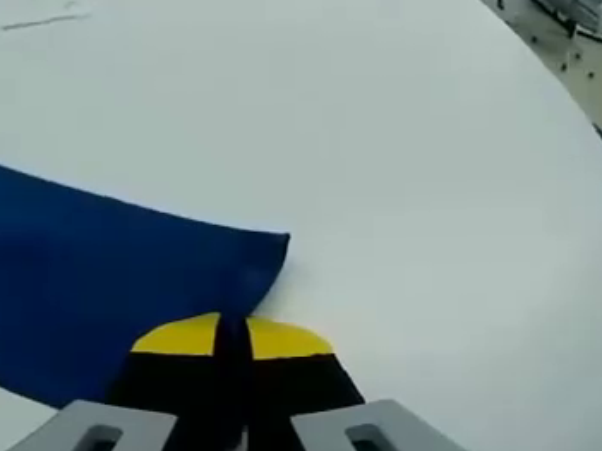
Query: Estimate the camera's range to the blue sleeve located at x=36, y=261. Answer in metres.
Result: That's 0.12 m.
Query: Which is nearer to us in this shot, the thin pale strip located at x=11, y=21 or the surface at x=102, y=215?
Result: The surface at x=102, y=215 is closest.
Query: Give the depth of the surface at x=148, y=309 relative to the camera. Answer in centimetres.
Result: Depth: 12 cm.
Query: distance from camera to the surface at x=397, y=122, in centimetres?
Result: It's about 19 cm away.
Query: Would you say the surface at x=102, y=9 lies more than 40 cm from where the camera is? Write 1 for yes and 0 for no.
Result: 0
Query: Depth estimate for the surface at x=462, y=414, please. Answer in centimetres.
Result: Looks like 11 cm.
